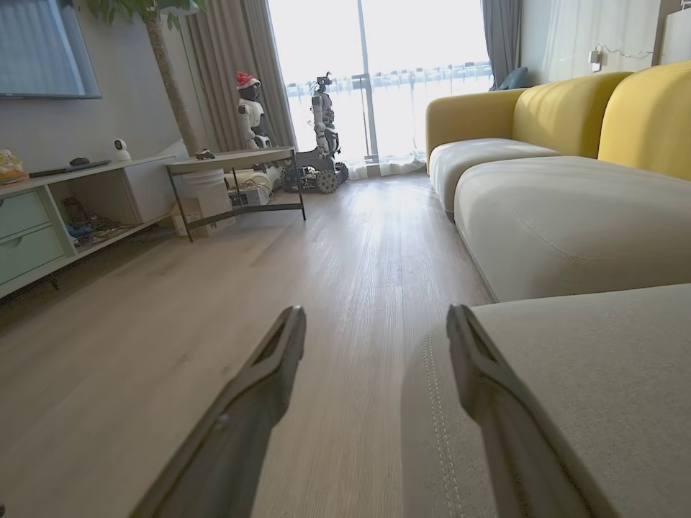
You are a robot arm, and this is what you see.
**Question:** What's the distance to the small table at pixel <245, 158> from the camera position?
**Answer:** around 1.961 m

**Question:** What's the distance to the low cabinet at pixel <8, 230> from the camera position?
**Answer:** around 1.427 m

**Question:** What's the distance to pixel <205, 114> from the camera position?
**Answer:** around 3.483 m

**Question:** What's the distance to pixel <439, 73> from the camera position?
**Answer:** around 3.471 m

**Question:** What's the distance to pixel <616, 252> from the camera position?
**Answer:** around 0.555 m

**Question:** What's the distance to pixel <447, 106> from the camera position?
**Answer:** around 2.635 m

